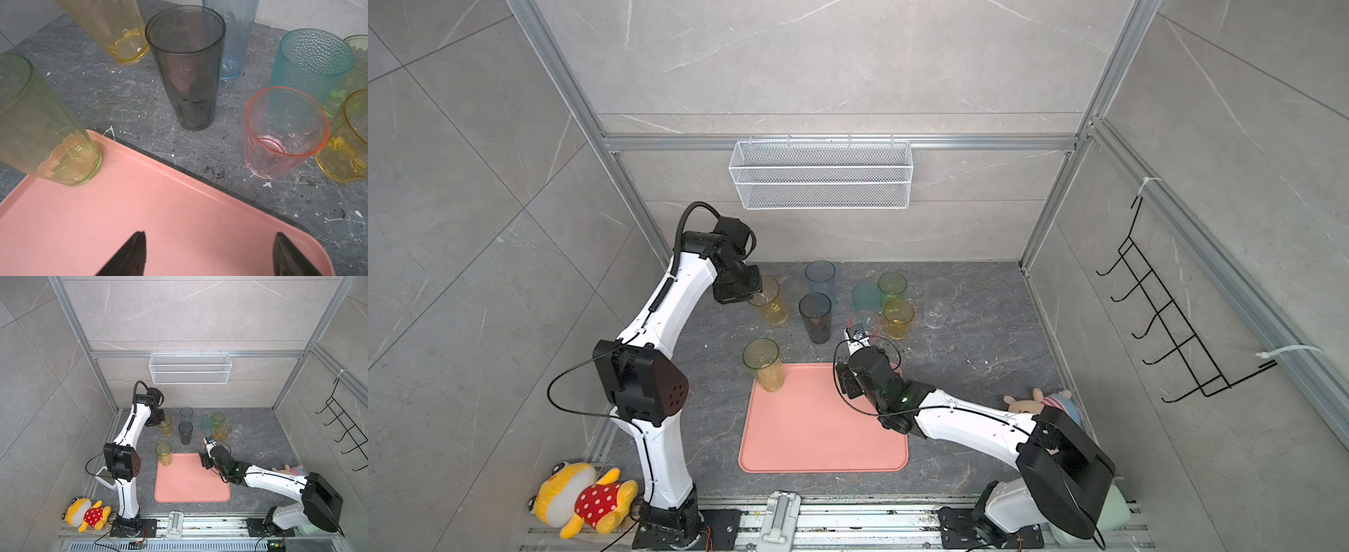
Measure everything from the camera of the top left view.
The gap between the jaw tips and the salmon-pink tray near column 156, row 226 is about 15.1 cm.
